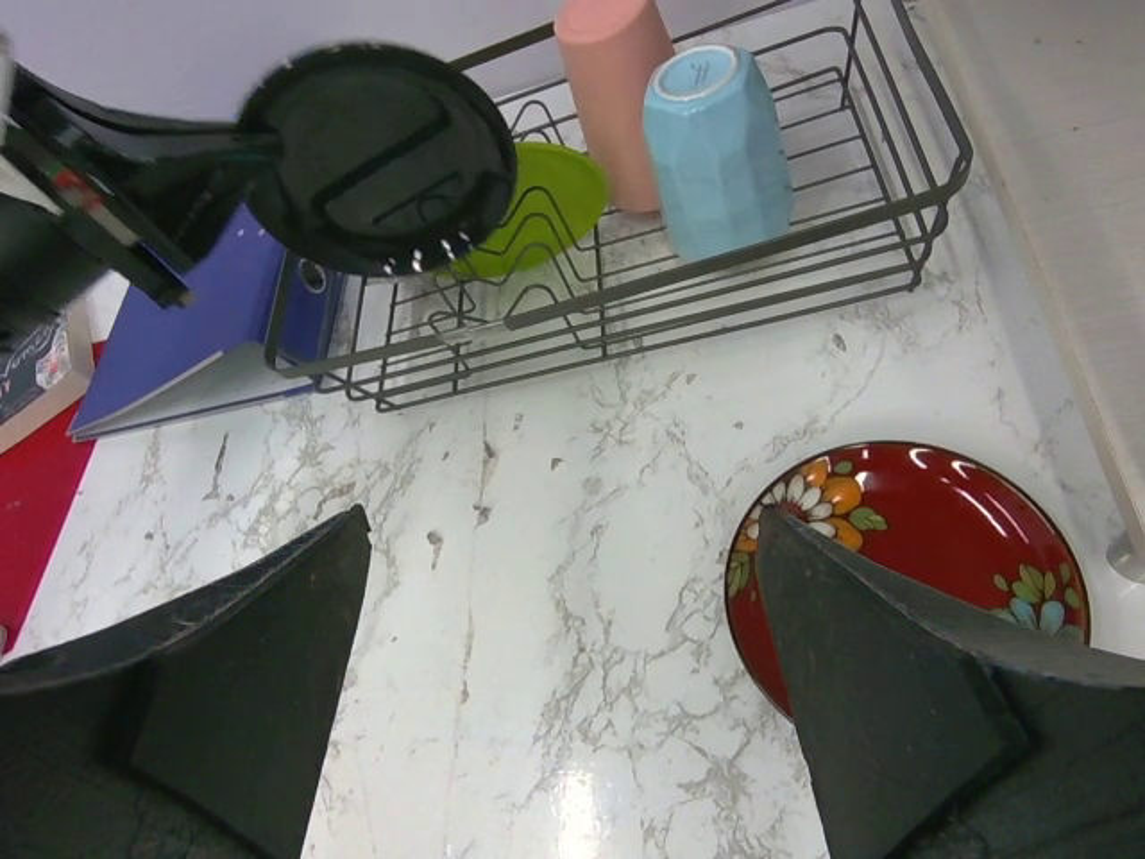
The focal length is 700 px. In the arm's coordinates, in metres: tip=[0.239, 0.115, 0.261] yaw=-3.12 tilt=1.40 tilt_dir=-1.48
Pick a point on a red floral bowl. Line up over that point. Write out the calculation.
Red floral bowl: pixel (931, 519)
Going straight down, the gripper lands at: (741, 705)
Offset right in the picture: about 0.107 m
Offset up in the picture: about 0.080 m
Picture right, in the arm's axes = (cos(yaw), sin(yaw)) = (cos(-3.12), sin(-3.12)) = (-1.000, -0.022)
Picture up, in the arm's axes = (-sin(yaw), cos(yaw)) = (0.022, -1.000)
Move = offset right * picture right + offset up * picture up = 0.107 * (-1.000, -0.022) + 0.080 * (0.022, -1.000) = (-0.105, -0.082) m
Goal = tip + move = (0.239, 0.115) + (-0.105, -0.082) = (0.134, 0.033) m
Distance to move = sqrt((-0.105)^2 + (-0.082)^2) = 0.133 m
Already lined up (within 0.02 m)? 0.133 >= 0.02, so no
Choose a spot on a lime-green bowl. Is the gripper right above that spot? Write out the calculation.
Lime-green bowl: pixel (539, 199)
Going straight down, the gripper lands at: (741, 705)
Offset right in the picture: about -0.080 m
Offset up in the picture: about 0.310 m
Picture right, in the arm's axes = (cos(yaw), sin(yaw)) = (cos(-3.12), sin(-3.12)) = (-1.000, -0.022)
Picture up, in the arm's axes = (-sin(yaw), cos(yaw)) = (0.022, -1.000)
Move = offset right * picture right + offset up * picture up = -0.080 * (-1.000, -0.022) + 0.310 * (0.022, -1.000) = (0.087, -0.308) m
Goal = tip + move = (0.239, 0.115) + (0.087, -0.308) = (0.326, -0.193) m
Distance to move = sqrt(0.087^2 + (-0.308)^2) = 0.320 m
Lined up (within 0.02 m)? 0.320 >= 0.02, so no
